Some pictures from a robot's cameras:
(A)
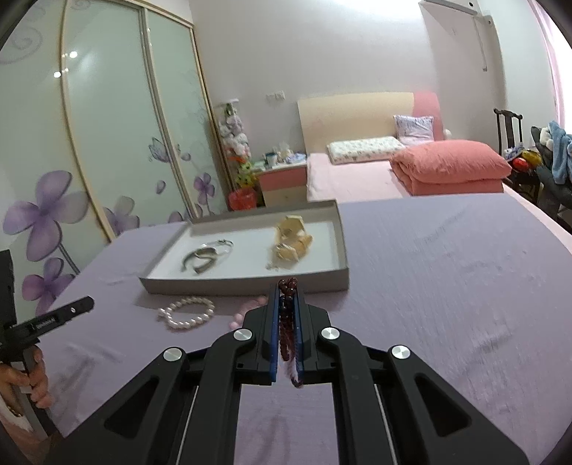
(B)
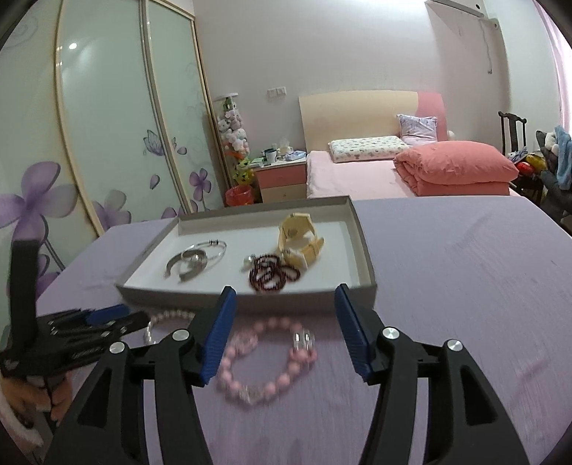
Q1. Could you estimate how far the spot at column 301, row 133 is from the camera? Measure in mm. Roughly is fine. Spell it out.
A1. Two thousand sixty-eight millimetres

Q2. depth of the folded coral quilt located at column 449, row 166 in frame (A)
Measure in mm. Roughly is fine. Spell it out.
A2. Nine hundred eighteen millimetres

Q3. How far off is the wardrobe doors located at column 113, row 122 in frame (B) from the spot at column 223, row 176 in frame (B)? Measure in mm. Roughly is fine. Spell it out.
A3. One thousand four hundred thirty millimetres

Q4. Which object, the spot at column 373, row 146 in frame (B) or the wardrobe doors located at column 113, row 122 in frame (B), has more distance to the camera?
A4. The spot at column 373, row 146 in frame (B)

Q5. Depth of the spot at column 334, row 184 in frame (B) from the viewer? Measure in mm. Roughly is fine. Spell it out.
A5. One thousand three hundred thirty-two millimetres

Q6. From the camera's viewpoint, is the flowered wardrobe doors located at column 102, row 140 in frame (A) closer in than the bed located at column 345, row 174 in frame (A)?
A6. Yes

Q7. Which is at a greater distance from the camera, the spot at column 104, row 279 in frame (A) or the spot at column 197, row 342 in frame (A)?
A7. The spot at column 104, row 279 in frame (A)

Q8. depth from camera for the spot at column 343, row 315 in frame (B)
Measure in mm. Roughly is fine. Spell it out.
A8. Ninety-eight millimetres

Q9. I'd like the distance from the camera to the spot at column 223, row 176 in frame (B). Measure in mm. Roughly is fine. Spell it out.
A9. Two thousand two hundred seventy-nine millimetres

